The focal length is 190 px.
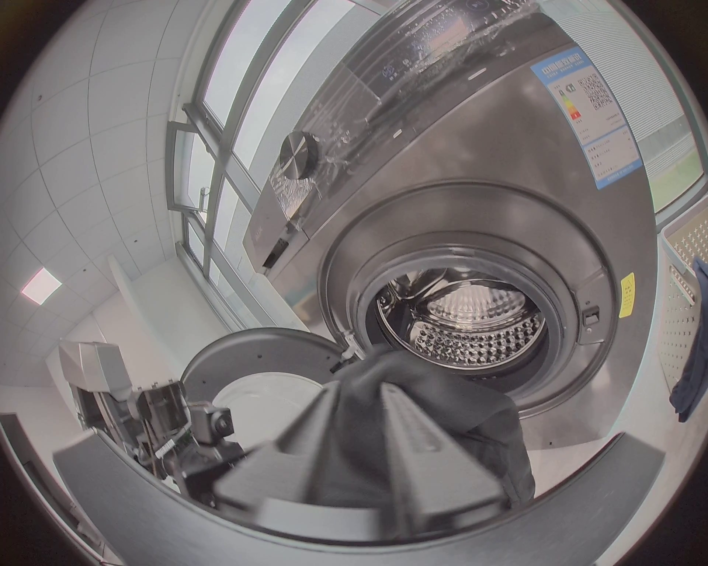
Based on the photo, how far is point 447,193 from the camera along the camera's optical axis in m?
0.154

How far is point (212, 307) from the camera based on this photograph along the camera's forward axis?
3.093 metres

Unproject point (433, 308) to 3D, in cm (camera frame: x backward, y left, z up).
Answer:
(-59.5, -25.3, -8.4)

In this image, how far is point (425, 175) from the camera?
0.151m

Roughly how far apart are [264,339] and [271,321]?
2528mm

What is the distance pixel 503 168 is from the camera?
11.5 centimetres

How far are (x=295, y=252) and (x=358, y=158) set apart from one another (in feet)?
0.599

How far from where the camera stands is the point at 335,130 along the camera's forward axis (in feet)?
0.525

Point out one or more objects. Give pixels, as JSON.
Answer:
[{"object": "blue garment", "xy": [694, 354]}]

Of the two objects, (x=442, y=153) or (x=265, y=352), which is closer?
(x=442, y=153)

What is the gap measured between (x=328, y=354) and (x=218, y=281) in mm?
3604

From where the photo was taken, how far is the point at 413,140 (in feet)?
0.451

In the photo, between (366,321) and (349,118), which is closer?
(349,118)

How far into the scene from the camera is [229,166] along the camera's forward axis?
4.052ft

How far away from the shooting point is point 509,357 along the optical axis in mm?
289

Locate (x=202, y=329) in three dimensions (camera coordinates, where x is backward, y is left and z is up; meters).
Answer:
(-2.888, 2.788, -0.874)

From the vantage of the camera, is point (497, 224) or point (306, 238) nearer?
point (497, 224)

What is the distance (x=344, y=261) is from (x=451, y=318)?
439mm
